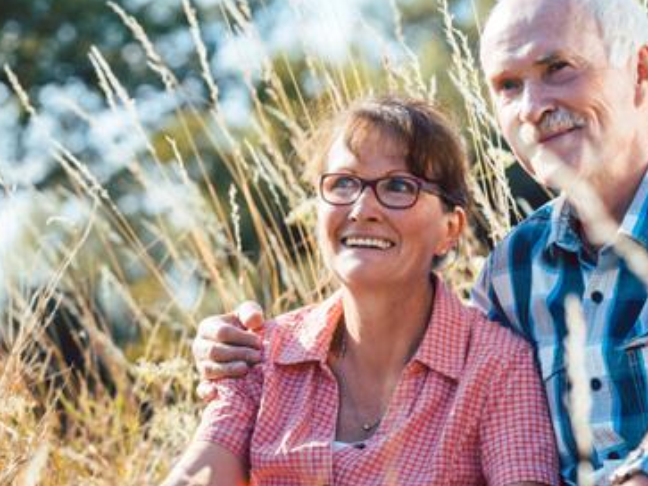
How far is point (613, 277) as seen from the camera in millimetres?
2408

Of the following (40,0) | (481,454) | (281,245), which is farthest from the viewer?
(40,0)

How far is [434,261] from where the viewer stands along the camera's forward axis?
2.63 m

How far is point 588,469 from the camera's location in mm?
2098

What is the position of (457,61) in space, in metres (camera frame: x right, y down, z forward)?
(0.28, -0.38, 3.00)

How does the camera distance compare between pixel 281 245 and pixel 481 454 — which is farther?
pixel 281 245

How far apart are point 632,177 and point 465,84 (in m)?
0.62

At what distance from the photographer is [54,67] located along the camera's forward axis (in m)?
17.5

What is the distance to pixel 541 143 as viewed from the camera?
2.51 metres

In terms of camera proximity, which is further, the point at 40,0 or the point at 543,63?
the point at 40,0

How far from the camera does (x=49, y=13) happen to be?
1761cm

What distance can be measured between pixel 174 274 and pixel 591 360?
2045 mm

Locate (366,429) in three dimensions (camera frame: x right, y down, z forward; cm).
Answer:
(7, 32, 246)

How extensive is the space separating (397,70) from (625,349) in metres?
1.10

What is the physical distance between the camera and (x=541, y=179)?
2507 millimetres

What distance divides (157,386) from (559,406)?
160 centimetres

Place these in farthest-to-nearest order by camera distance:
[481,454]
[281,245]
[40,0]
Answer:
[40,0] → [281,245] → [481,454]

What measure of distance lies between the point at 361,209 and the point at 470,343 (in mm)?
298

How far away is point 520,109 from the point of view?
2.53m

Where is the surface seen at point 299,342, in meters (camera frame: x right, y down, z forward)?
(-0.04, 0.18, 2.57)

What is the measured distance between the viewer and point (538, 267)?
101 inches

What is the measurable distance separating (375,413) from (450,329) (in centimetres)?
20
